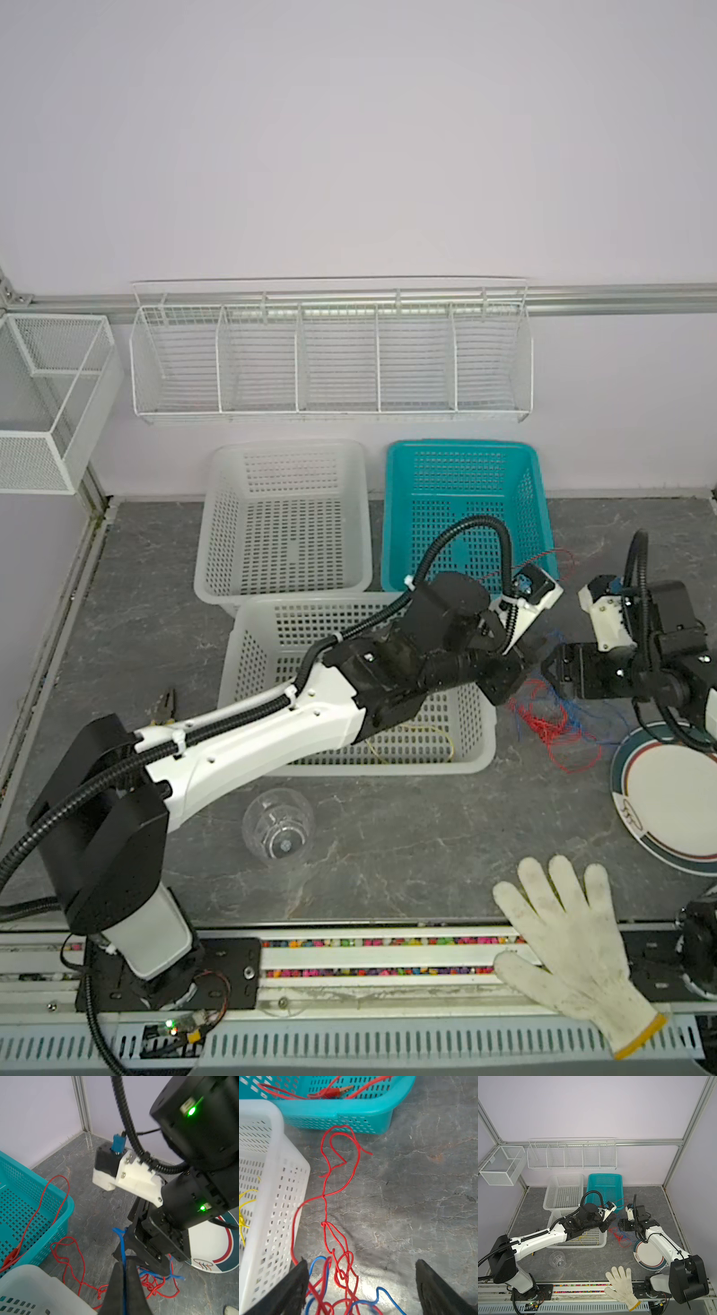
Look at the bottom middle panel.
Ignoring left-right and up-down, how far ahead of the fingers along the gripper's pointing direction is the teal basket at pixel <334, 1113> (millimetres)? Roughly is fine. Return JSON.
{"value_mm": 79}
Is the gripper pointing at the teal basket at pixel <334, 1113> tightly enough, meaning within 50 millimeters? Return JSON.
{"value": false}
